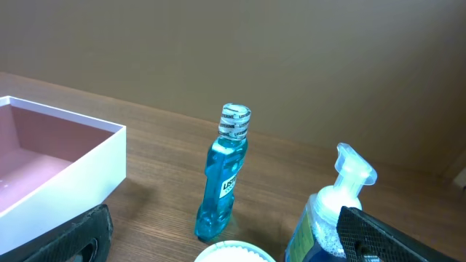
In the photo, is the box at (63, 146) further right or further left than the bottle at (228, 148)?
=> Left.
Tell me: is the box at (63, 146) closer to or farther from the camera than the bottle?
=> Farther.
